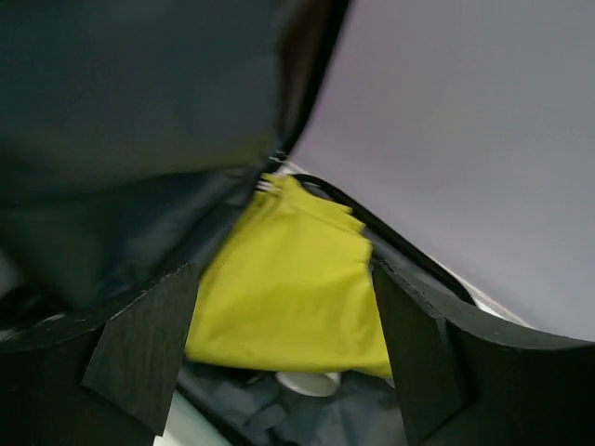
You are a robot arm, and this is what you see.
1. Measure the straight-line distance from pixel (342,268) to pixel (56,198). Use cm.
Roughly 40.2 centimeters.
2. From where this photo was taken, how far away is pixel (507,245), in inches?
Roughly 27.7 inches.
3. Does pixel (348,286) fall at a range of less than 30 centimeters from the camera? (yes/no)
No.
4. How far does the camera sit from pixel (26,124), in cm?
Roughly 21.6 centimeters.
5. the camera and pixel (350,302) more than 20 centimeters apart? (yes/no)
Yes.
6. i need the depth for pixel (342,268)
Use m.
Roughly 0.577 meters.
